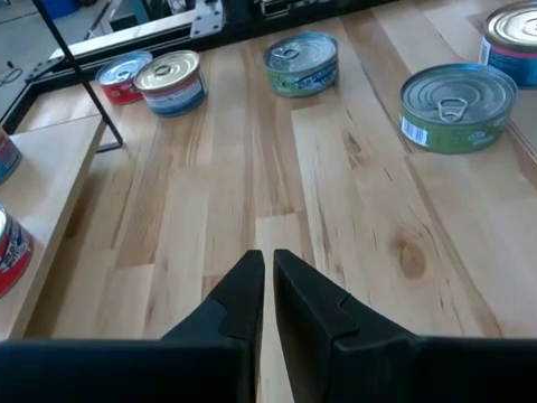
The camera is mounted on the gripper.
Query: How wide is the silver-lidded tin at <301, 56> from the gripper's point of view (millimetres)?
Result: 78 millimetres
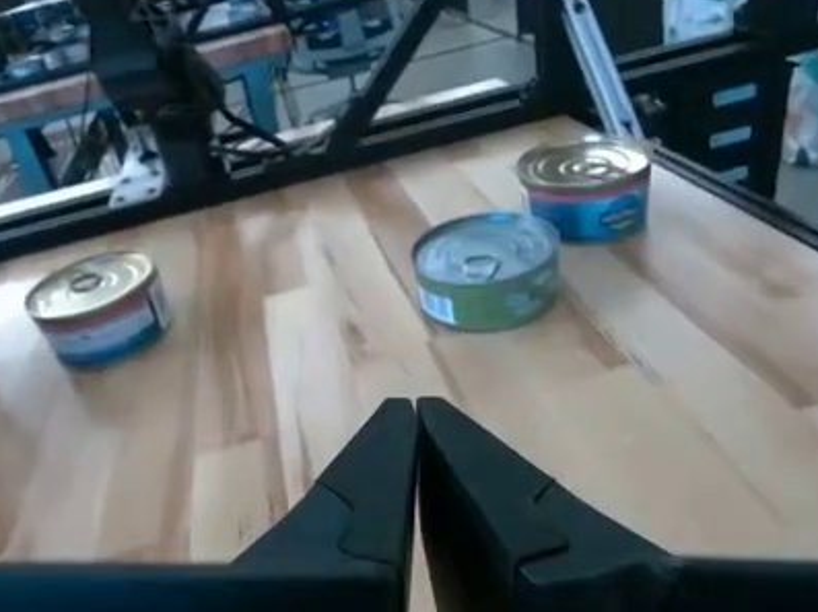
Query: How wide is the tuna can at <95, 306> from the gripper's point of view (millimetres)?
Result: 76 millimetres
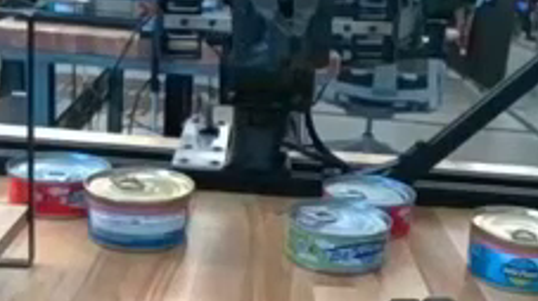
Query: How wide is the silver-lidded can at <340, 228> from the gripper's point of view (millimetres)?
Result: 80 millimetres
